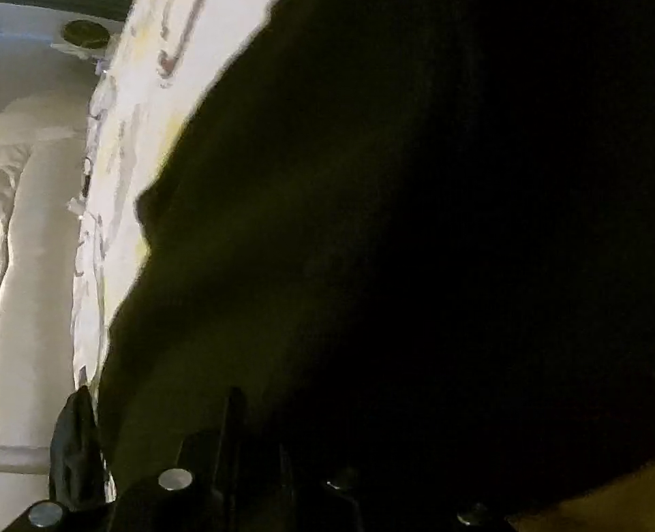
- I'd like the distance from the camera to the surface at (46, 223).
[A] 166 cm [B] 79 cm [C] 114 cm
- [C] 114 cm
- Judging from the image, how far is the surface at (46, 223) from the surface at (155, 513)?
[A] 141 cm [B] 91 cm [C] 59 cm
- [A] 141 cm
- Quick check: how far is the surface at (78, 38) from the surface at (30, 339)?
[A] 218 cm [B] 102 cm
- [A] 218 cm
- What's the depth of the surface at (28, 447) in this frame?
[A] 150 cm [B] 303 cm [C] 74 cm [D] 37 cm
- [C] 74 cm
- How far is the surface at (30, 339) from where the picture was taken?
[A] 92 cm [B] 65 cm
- [A] 92 cm
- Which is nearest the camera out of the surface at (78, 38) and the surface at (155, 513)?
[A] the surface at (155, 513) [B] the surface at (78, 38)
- [A] the surface at (155, 513)
